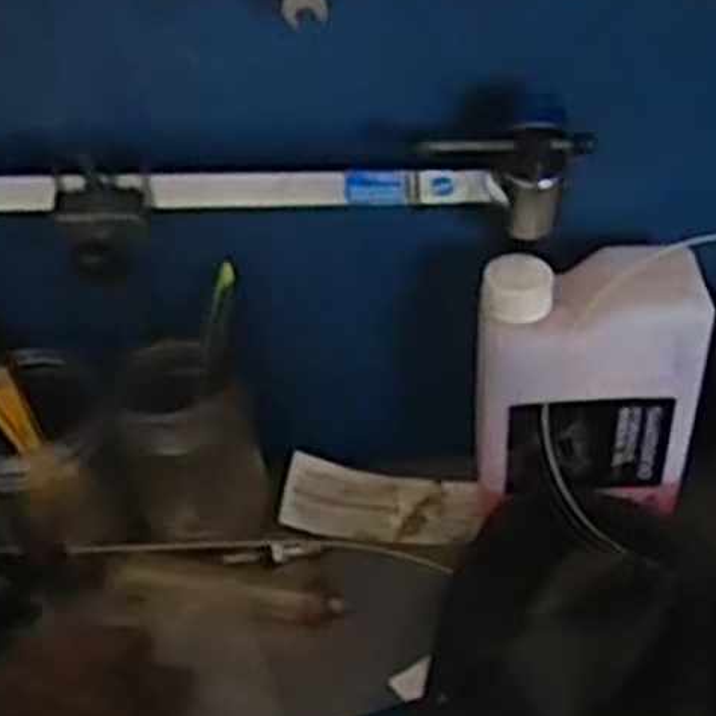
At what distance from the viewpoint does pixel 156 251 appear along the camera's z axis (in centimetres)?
63.4

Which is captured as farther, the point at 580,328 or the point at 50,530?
the point at 50,530

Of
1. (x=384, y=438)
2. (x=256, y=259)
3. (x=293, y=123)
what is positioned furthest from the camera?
(x=384, y=438)

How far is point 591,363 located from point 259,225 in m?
0.192

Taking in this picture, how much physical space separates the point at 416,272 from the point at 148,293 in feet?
0.483

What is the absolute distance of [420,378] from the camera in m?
0.699

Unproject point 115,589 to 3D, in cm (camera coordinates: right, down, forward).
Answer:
(-13.9, 13.5, 67.8)

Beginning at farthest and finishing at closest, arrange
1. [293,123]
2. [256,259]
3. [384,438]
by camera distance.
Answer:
[384,438], [256,259], [293,123]

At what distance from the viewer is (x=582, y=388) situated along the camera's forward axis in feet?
1.990

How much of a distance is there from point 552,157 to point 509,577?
237 millimetres

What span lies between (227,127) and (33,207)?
112mm

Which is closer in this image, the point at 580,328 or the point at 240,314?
the point at 580,328

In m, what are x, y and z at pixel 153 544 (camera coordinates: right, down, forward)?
(-0.121, 0.112, 0.698)

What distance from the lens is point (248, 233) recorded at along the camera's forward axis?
2.058 ft

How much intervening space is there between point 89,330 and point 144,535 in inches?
5.44

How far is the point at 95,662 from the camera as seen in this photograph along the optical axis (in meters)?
0.618

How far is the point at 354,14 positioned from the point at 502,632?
315 millimetres

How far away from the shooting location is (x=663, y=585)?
1.812 ft

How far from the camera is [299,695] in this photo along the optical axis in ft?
1.999

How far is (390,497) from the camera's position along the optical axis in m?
0.728

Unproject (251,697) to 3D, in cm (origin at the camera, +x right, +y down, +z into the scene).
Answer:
(-5.6, 18.0, 60.7)

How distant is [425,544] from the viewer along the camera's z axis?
70.0 centimetres
